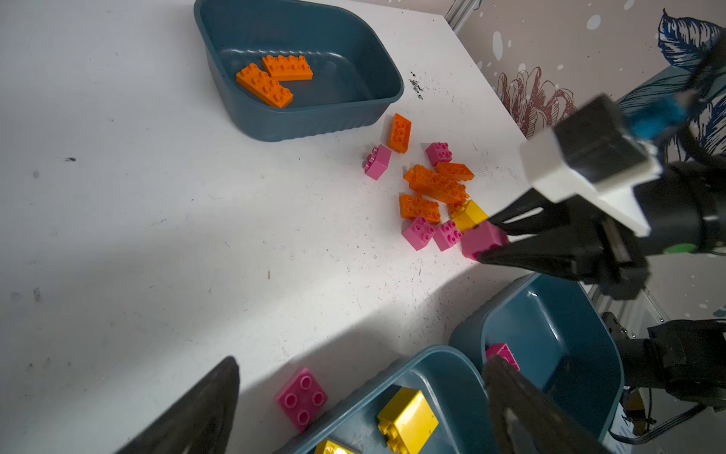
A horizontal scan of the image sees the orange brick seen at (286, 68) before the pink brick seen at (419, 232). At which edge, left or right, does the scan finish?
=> right
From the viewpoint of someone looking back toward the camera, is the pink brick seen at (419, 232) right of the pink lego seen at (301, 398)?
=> no
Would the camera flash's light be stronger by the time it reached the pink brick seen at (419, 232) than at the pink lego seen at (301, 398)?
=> no
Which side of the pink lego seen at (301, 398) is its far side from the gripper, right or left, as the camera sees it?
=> left
